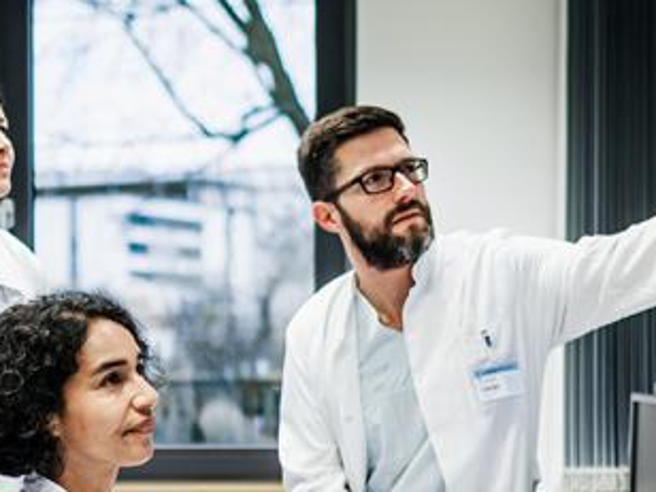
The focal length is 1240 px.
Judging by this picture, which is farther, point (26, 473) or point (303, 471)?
point (303, 471)

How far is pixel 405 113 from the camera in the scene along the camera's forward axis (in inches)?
126

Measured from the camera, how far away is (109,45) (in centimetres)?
343

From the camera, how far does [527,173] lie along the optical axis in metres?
3.18

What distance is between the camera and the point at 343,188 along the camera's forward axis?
2.27 m

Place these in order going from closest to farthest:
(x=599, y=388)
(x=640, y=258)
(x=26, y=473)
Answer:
(x=26, y=473) < (x=640, y=258) < (x=599, y=388)

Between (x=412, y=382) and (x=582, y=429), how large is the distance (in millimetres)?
949

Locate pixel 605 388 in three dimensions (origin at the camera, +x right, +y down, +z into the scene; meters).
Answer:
(0.68, 0.35, 2.98)

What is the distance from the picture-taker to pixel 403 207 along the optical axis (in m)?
2.22

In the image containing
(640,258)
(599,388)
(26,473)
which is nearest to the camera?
(26,473)

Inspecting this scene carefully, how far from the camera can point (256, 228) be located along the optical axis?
336cm

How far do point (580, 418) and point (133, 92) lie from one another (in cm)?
148

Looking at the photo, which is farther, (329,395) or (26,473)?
(329,395)

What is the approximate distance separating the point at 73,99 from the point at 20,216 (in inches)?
13.7

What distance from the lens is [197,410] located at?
335cm

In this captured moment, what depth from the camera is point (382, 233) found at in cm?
223

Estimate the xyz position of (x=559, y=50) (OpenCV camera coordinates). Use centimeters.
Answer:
(59, -50, 318)

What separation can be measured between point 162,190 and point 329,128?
46.4 inches

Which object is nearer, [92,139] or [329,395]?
[329,395]

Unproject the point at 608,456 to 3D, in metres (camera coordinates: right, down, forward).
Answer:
(0.69, 0.52, 2.98)

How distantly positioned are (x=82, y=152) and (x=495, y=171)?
111 cm

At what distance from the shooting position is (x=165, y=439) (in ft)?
11.0

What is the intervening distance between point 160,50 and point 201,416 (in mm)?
999
